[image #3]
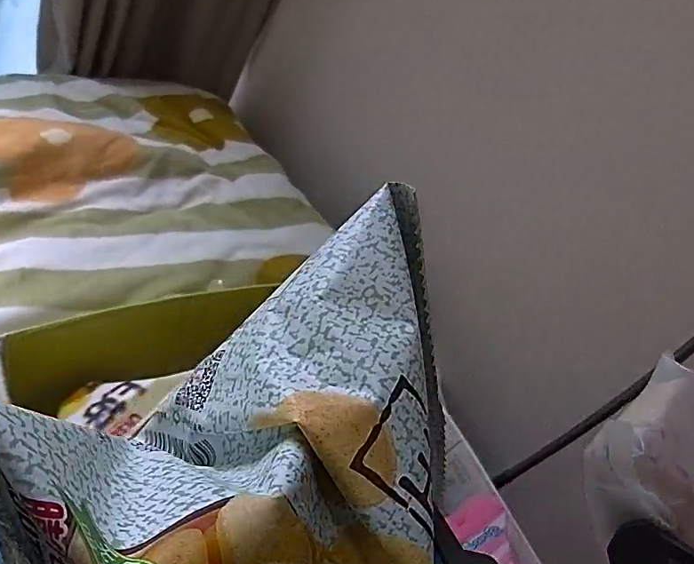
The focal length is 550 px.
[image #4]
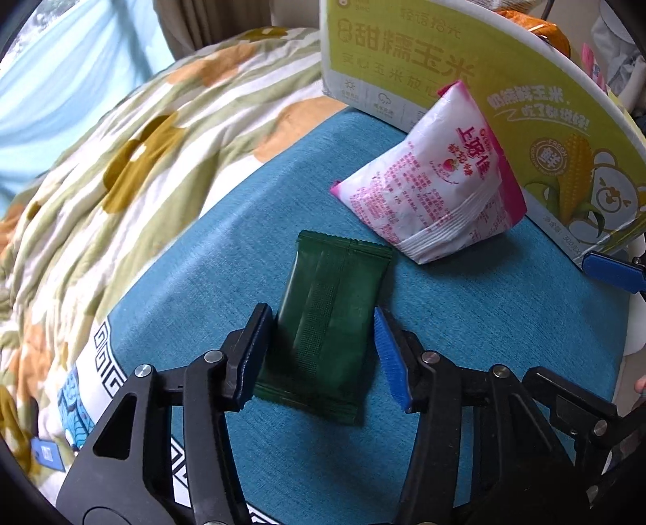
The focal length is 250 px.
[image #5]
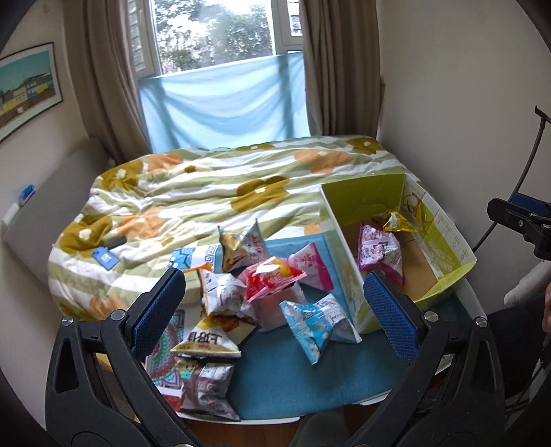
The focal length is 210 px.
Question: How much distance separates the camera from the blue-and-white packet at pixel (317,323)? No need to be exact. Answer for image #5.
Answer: 27 centimetres

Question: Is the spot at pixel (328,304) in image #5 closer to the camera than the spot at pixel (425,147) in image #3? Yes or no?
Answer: yes

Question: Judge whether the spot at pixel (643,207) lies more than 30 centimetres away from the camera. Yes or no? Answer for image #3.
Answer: yes

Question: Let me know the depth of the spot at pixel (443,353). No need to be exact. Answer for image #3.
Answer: 96 centimetres

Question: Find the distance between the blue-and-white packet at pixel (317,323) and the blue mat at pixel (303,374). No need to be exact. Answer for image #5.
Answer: 11 centimetres

